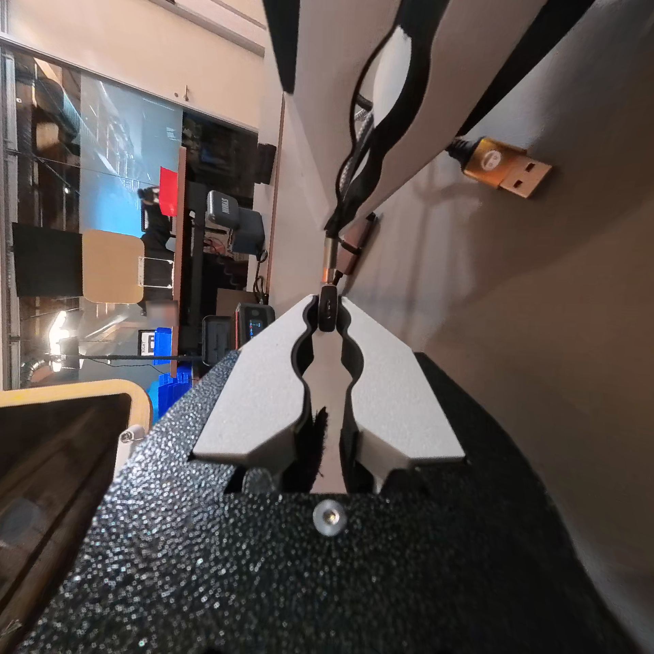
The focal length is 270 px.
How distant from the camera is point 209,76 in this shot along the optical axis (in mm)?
3267

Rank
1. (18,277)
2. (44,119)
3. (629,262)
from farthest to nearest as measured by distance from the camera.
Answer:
1. (44,119)
2. (18,277)
3. (629,262)

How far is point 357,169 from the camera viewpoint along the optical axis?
0.440ft

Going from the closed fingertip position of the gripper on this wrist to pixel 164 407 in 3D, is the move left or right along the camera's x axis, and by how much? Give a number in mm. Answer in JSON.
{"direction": "left", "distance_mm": 946}

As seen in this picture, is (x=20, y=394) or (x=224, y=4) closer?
(x=20, y=394)

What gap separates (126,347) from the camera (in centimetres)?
329.5

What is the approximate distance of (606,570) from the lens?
0.273ft

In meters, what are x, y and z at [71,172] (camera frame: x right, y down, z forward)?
(-2.695, -1.634, 2.896)

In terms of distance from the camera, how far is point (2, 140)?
101.73 inches

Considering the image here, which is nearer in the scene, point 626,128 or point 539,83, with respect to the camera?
point 626,128

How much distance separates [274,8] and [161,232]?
7.742 ft

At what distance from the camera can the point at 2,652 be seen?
0.236 m

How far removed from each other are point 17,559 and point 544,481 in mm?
442

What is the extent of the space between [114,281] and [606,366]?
5.616ft

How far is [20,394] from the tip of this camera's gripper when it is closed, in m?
0.410

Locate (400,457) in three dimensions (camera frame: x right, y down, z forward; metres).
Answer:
(0.017, 0.030, 0.064)

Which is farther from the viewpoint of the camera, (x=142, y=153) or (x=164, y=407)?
(x=142, y=153)

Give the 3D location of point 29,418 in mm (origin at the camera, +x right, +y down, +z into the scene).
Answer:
(-340, 105, 314)

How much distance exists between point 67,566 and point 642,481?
43.2 centimetres

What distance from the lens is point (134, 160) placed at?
10.155 ft

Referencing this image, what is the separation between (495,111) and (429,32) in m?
0.067

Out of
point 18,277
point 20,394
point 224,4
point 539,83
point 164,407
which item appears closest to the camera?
point 539,83

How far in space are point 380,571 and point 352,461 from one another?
0.159m

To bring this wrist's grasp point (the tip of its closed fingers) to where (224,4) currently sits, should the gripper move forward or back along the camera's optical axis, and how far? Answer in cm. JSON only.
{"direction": "forward", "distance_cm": 302.9}

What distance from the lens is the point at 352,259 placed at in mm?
208

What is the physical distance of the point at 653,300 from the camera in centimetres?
7.8

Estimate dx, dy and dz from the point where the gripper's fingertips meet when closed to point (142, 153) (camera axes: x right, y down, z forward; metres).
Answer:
(-2.100, -1.957, 2.972)
